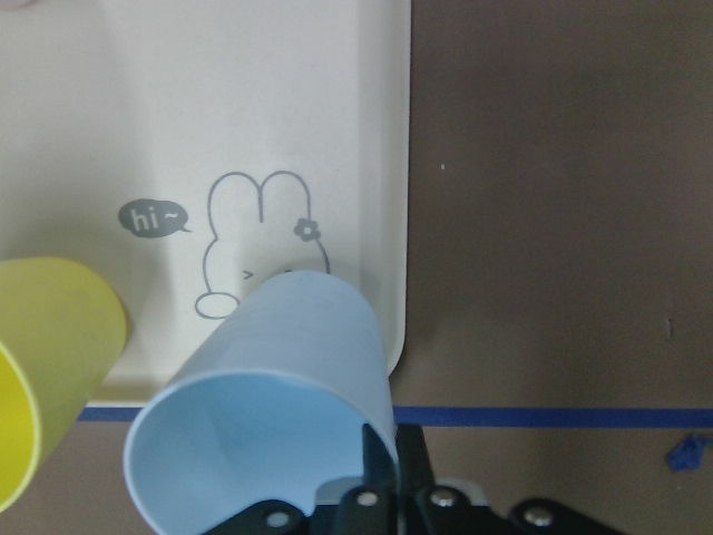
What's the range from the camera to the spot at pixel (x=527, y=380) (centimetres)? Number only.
23.2
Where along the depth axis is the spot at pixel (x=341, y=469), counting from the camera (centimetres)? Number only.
17.1
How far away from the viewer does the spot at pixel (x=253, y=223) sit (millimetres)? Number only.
212
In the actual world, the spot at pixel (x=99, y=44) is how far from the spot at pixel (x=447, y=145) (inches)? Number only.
5.4
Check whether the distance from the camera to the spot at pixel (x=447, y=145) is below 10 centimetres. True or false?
False
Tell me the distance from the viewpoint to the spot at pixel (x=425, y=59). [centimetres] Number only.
19.8
